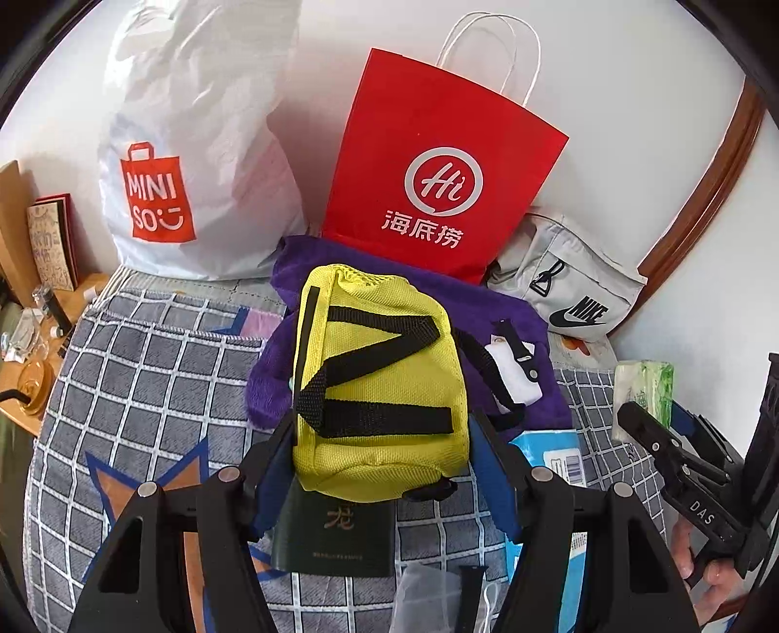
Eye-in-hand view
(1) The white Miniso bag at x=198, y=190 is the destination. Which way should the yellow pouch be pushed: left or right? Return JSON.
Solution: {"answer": "left"}
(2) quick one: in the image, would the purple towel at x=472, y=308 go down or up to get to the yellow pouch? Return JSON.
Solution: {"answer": "down"}
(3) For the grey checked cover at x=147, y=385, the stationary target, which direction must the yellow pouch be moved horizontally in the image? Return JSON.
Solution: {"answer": "left"}
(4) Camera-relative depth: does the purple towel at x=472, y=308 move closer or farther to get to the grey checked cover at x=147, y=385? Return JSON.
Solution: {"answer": "closer"}
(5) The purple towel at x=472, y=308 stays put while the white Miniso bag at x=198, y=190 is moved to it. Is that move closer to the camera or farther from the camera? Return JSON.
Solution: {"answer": "farther"}
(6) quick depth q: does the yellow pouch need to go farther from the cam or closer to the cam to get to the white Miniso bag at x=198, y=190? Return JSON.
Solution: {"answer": "farther"}
